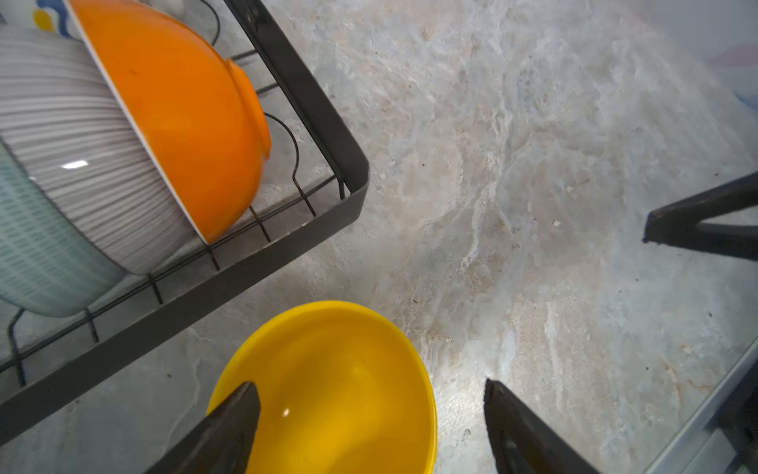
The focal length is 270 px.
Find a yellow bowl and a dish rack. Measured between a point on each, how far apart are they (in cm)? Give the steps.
Yellow bowl: pixel (335, 369), depth ≈ 17.0 cm
Dish rack: pixel (104, 361), depth ≈ 12.2 cm
Gap across the image ≈ 10.3 cm
Depth gap = 17.0 − 12.2 = 4.8 cm
Total distance = √(gap across the image² + depth gap²) = √(10.3² + 4.8²) = 11.4 cm
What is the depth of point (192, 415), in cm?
16.4
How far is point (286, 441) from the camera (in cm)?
15.5
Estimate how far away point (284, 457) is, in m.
0.154
